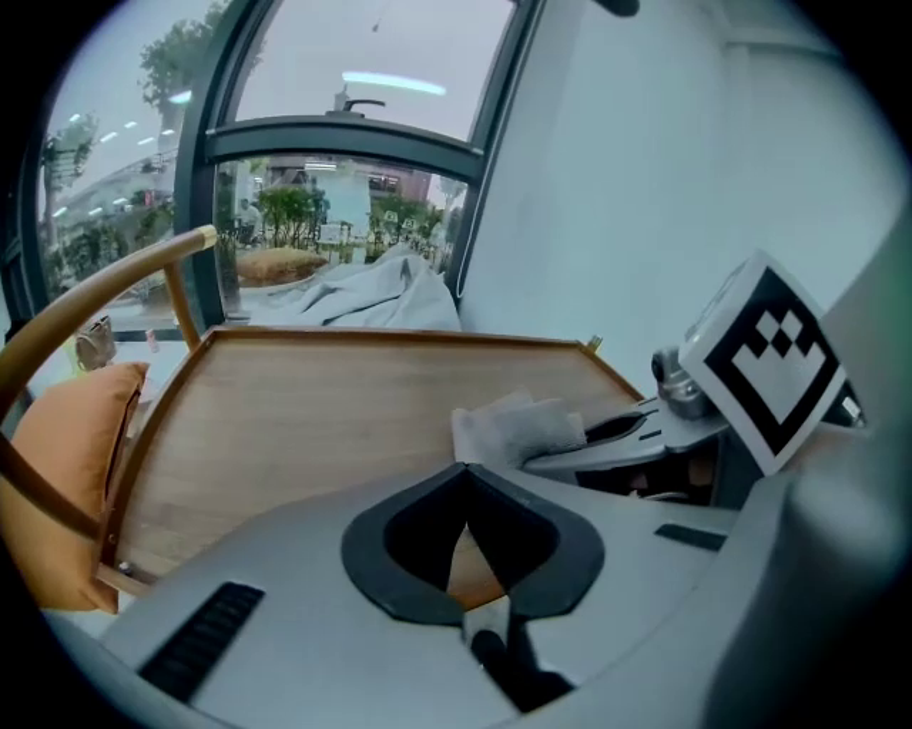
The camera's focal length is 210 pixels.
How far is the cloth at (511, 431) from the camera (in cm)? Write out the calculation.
True size ~ 9.8 cm
Edges: (453, 449), (575, 412)
Size in pixels = sqrt((575 - 453)**2 + (449 - 412)**2) = 127 px
Depth = focal length * true size / size in pixels = 210 * 9.8 / 127 = 16.2 cm
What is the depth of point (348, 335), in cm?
25.4
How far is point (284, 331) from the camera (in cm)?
22.2
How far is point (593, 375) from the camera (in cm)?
34.8
